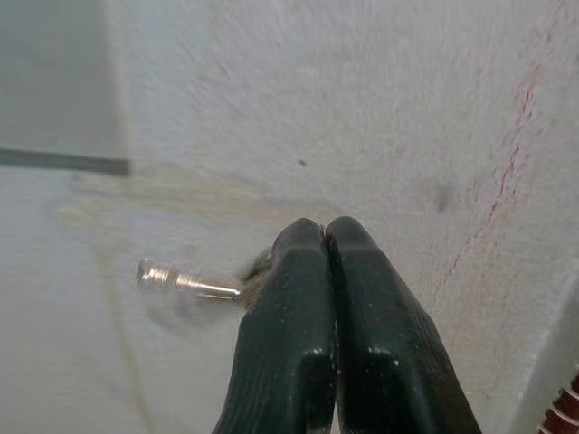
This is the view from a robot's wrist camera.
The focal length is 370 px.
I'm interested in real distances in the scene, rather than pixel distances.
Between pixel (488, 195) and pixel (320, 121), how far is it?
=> 103 mm
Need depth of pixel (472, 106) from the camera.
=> 187 mm
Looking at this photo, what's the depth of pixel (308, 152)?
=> 209 mm
